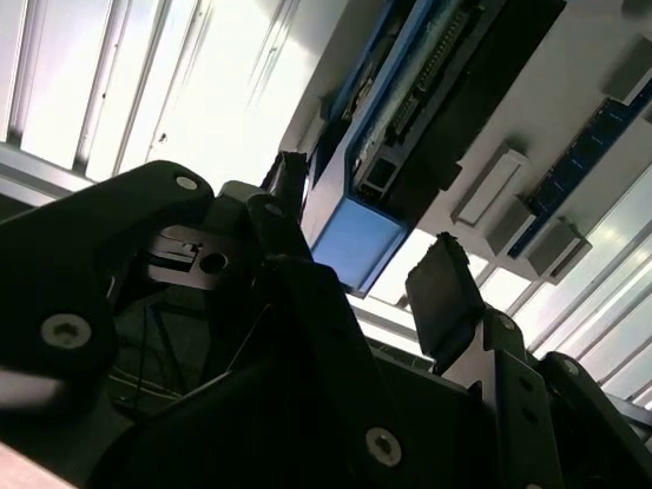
Q: If you measured straight from the disk @ <359, 228> to pixel <506, 24> with a ruler, what would you get? Roughly is fine. Write numbers in words.
A: Sixty-four millimetres
Q: Any idea how far pixel <162, 46> is from pixel <30, 304>? Roughly is fine. Write numbers in words.
A: Two hundred thirty-eight millimetres
Q: I want the depth gap: how far behind the disk @ <359, 228> is pixel <162, 46>? Roughly is fine. Write numbers in words.
A: One hundred twenty-five millimetres
